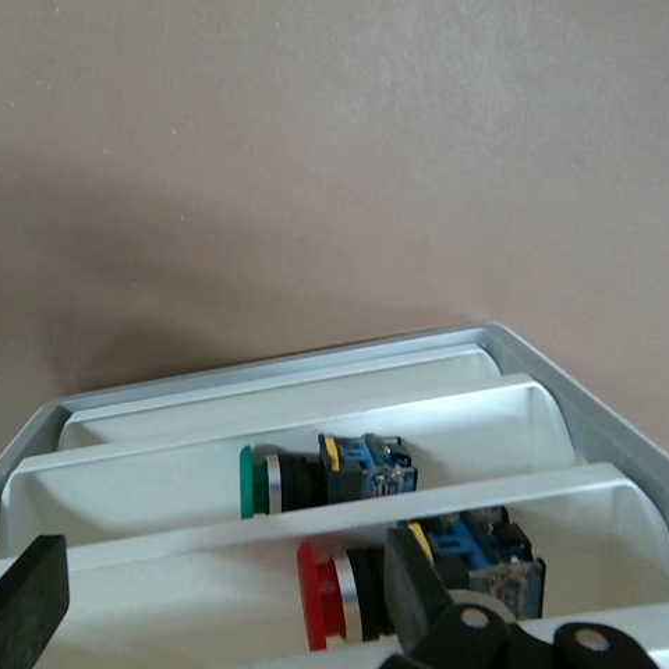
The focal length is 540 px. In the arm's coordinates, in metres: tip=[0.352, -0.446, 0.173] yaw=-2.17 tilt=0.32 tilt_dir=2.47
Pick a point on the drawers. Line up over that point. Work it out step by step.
Drawers: pixel (148, 494)
Where the gripper would land: (252, 328)
Offset right in the image: about -0.048 m
Offset up in the image: about -0.047 m
Image right, in the arm's axes = (cos(yaw), sin(yaw)) = (cos(-2.17), sin(-2.17)) = (-0.564, -0.826)
Image up, in the arm's axes = (-sin(yaw), cos(yaw)) = (0.826, -0.564)
Move = offset right * image right + offset up * image up = -0.048 * (-0.564, -0.826) + (-0.047) * (0.826, -0.564) = (-0.012, 0.066) m
Target = tip + move = (0.352, -0.446) + (-0.012, 0.066) = (0.340, -0.380) m
Distance to move = sqrt((-0.012)^2 + 0.066^2) = 0.067 m
Lined up already (within 0.02 m)? 0.067 >= 0.02, so no
